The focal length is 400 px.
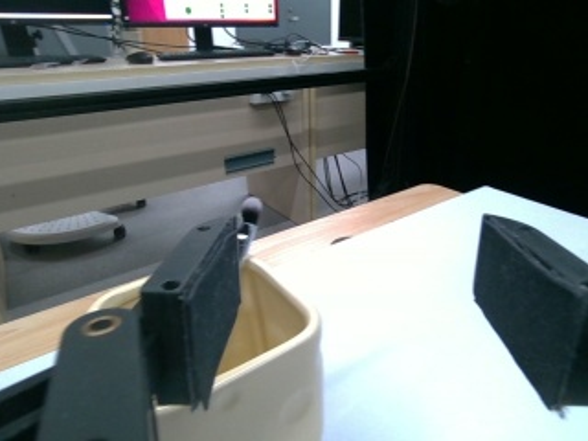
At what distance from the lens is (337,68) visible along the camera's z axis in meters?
1.268

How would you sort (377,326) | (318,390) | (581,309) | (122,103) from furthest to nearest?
(122,103)
(377,326)
(318,390)
(581,309)

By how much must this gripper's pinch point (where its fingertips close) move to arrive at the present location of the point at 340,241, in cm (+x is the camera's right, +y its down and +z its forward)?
(4.1, 1.8, 36.5)

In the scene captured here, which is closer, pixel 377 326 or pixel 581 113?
pixel 377 326

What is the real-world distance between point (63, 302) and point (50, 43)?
3.550 ft

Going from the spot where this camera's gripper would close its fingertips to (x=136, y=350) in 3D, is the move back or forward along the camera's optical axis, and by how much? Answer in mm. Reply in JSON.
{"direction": "back", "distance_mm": 53}

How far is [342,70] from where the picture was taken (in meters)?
1.247

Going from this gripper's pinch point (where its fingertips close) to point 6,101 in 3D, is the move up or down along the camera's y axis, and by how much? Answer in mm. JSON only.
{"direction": "up", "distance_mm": 249}

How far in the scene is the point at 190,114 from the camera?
53.87 inches

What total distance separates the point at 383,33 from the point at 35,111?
102.6cm

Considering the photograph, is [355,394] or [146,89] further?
[146,89]

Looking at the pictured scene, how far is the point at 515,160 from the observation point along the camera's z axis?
1196 millimetres

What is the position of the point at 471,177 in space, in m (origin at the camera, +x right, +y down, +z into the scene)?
(0.643, -0.156, 1.406)

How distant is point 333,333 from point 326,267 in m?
0.096

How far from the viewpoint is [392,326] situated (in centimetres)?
31.5

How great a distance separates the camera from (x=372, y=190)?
1.580 m

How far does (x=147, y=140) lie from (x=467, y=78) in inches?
42.82

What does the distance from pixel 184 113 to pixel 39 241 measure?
0.881 metres

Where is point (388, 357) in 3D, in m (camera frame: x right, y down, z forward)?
(0.069, 0.099, 0.284)

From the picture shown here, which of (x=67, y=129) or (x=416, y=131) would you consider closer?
(x=67, y=129)

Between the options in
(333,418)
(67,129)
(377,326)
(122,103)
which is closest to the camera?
(333,418)

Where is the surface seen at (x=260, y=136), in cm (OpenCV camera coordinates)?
(-12.8, -32.2, 154.8)

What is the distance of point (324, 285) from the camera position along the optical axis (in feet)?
1.213

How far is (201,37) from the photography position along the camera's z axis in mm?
1693

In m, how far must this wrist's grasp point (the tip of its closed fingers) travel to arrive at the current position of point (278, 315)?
0.095

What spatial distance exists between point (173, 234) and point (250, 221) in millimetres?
1770

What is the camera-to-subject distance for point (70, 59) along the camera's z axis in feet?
4.520
